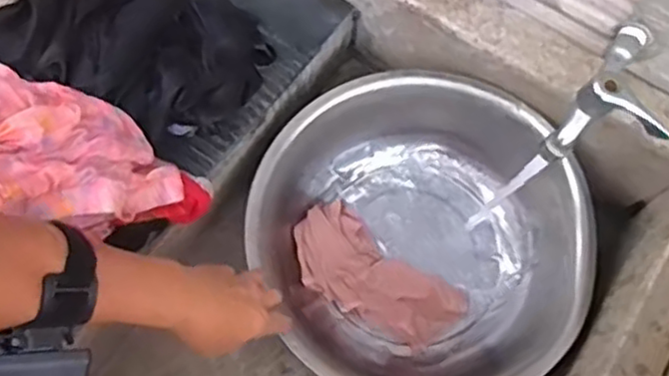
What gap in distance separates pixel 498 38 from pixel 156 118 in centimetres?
31.8

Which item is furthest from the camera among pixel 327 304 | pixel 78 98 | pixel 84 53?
pixel 327 304

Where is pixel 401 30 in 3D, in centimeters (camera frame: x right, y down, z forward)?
(7.3, -17.2, 74.3)

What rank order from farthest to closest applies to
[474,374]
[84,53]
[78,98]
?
[474,374]
[84,53]
[78,98]

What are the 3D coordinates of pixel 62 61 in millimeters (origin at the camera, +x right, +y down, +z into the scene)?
(-240, -112, 593)

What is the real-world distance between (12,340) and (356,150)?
42.9 centimetres

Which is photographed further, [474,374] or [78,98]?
[474,374]

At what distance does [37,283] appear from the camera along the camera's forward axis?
0.396m

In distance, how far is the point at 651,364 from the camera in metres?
0.529

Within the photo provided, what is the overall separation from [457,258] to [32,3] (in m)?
0.503

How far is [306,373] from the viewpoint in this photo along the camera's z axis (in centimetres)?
70.7

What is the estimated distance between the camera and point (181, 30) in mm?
648

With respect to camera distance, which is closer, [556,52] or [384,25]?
[556,52]

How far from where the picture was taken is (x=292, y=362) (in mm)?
710

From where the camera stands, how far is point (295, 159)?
706 millimetres

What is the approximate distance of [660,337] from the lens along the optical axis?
53.5 centimetres

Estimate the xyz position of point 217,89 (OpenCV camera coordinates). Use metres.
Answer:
(-0.112, -0.095, 0.647)

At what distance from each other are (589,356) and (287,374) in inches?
11.59

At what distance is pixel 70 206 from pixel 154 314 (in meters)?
0.113

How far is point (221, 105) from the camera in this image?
0.650 metres

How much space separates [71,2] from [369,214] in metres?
0.379

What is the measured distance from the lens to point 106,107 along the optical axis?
58.0cm

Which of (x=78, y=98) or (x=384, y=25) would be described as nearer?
(x=78, y=98)
